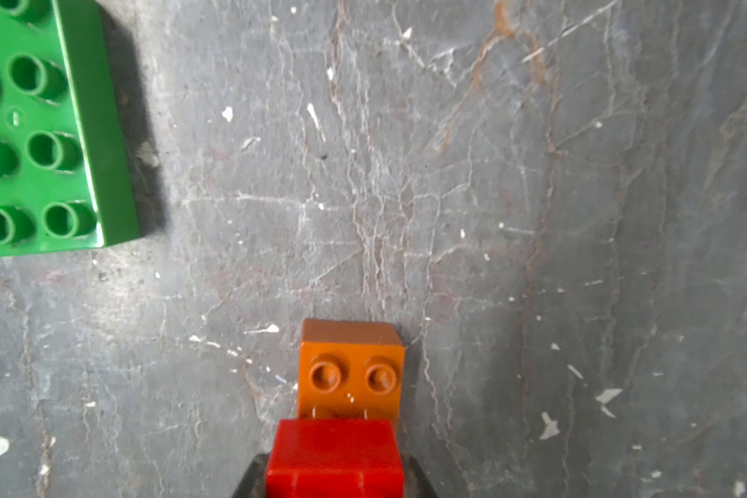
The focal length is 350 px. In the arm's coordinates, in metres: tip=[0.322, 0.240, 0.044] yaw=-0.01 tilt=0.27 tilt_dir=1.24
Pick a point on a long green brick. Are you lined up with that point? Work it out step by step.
Long green brick: pixel (14, 28)
Spot straight below the gripper: (342, 472)
Gap right in the image ≈ -0.078 m
Gap up in the image ≈ 0.104 m
Image right, in the arm's axes = (cos(yaw), sin(yaw)) = (cos(-0.01), sin(-0.01)) = (1.000, -0.010)
Image up, in the arm's axes = (-sin(yaw), cos(yaw)) = (0.010, 1.000)
Move = gap right × image right + gap up × image up = -0.078 × (1.000, -0.010) + 0.104 × (0.010, 1.000) = (-0.077, 0.105) m
New position = tip + move = (0.322, 0.240) + (-0.077, 0.105) = (0.245, 0.345) m
Length of the move = √((-0.077)² + 0.105²) = 0.130 m
Lined up (within 0.02 m)? 0.130 ≥ 0.02, so no
